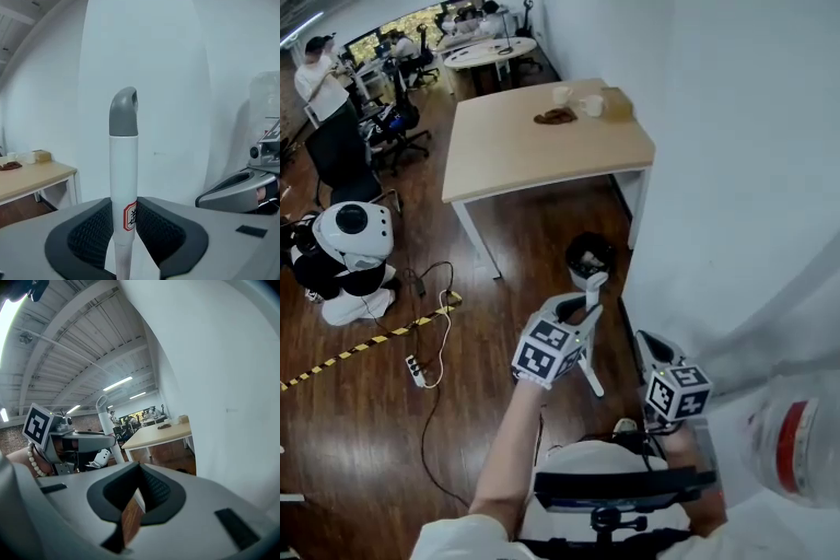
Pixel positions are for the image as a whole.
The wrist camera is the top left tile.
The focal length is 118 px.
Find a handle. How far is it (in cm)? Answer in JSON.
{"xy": [124, 166], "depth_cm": 9.1}
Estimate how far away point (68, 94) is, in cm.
91.0
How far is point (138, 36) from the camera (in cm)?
35.7
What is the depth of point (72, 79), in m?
0.87
